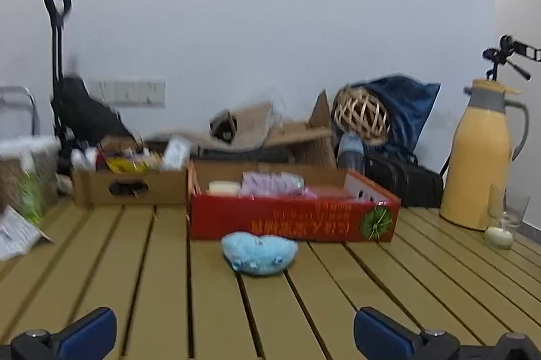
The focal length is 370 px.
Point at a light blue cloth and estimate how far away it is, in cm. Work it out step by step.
Position in the image: (250, 254)
Opposite edges: (223, 250), (293, 258)
Span in the image = √((293 − 223)² + (258 − 250)²) = 70 px
Real span ≈ 8.7 cm
Depth = focal length × real span ÷ span in the image = 370 × 8.7 ÷ 70 = 46.0 cm
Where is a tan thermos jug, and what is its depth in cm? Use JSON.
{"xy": [481, 157], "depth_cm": 62.1}
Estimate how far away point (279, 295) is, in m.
0.409
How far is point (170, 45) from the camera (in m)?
1.138
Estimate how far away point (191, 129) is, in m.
1.241
